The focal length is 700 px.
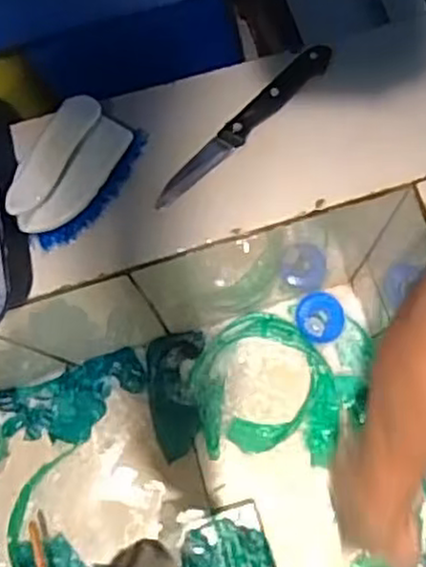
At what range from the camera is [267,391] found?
2.769 ft

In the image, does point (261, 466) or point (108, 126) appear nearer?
point (108, 126)

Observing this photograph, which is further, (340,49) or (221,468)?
(221,468)

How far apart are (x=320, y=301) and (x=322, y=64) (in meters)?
0.380

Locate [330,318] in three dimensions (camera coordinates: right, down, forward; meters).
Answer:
(0.138, 0.036, 0.845)

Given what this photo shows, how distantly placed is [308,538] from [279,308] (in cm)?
24.0

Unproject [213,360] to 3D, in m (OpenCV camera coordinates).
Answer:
(0.002, 0.082, 0.847)

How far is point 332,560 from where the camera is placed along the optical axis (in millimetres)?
813

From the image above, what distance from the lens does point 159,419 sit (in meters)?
0.847

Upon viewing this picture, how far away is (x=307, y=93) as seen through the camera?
526mm

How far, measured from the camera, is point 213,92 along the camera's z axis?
54.0cm

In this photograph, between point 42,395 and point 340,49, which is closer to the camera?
point 340,49

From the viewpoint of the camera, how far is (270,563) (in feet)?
2.689

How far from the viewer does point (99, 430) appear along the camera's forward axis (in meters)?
0.847

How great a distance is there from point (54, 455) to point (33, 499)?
0.047 meters

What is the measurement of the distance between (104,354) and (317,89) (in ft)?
1.451

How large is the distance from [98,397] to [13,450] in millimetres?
105

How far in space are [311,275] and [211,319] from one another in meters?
0.134

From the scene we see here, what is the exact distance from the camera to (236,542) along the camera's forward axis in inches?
32.60

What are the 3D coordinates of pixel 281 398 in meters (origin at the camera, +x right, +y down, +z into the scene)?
(0.079, 0.124, 0.842)

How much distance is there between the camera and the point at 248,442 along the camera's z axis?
0.835 meters
